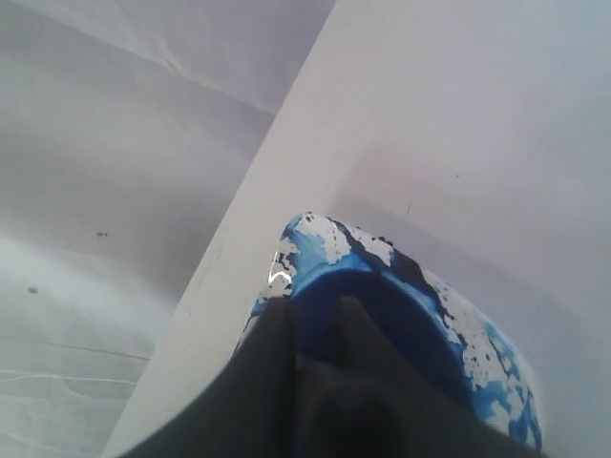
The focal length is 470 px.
From the camera's point of view, how much farther is the surface at [94, 93] than the surface at [548, 362]? Reply in plain English.
That's about 31.5 cm.
If you stretched a string from the surface at [548, 362] straight to the surface at [537, 420], how long would it be? Reply in plain English.
My estimate is 2.3 cm.
Which of the surface at [514, 295] and the surface at [242, 130] is at the front, depth-wise? Reply in plain English.
Going with the surface at [514, 295].
Determine whether the surface at [43, 382] is located at a distance greater than 100 cm from the camera.
Nope
Work out how far the surface at [245, 365] is from the camera's viewpoint. Reply in plain English.
Estimated at 8.6 cm.
How far off is the surface at [537, 420] from whoever took this picture? Reply in plain English.
Roughly 18.9 cm.
dist the surface at [43, 382] to the surface at [245, 365]? Reply in plain English.
They're about 70.7 cm apart.
